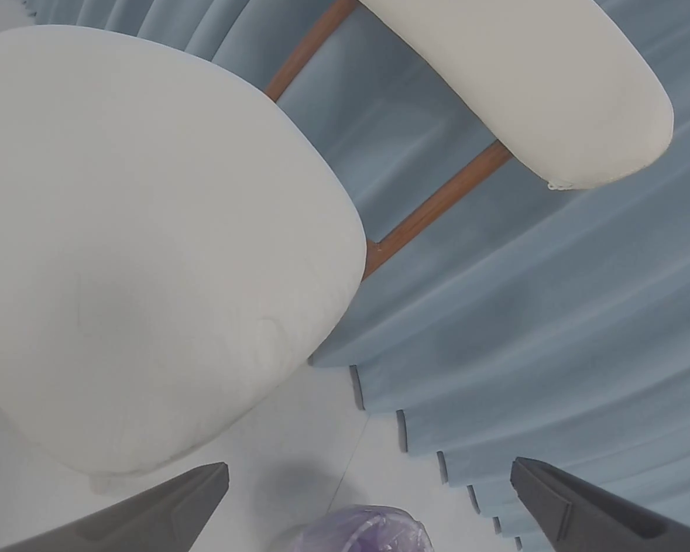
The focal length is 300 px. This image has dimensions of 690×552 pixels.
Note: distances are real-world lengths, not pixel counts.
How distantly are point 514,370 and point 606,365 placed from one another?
7.86 inches

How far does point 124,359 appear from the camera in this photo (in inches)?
4.58

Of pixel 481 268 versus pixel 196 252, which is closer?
pixel 196 252

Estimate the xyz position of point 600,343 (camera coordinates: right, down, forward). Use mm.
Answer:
(511, 120, 479)

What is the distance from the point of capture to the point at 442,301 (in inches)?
21.12

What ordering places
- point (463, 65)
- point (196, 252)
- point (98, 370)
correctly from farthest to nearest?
point (463, 65)
point (196, 252)
point (98, 370)

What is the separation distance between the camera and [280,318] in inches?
7.53

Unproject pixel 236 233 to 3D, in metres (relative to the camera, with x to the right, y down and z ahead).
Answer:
(-0.075, -0.030, 0.207)

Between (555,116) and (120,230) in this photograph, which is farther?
(555,116)

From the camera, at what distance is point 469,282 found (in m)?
0.490

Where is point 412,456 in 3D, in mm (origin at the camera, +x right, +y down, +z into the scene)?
(181, 485, 720)

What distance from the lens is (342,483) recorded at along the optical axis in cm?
59.5

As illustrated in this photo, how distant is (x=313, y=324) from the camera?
0.214 m

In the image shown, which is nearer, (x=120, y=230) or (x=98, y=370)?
(x=98, y=370)

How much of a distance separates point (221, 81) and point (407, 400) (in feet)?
2.181

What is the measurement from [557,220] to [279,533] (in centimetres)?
72.0

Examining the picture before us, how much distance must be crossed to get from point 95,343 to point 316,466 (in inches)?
24.14

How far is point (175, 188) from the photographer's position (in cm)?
19.0

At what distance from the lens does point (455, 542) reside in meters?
0.674

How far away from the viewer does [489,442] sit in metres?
0.717

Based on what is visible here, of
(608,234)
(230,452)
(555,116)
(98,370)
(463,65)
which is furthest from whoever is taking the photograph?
(230,452)

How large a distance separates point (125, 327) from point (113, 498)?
1.510 feet

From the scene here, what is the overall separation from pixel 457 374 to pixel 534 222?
0.321 metres
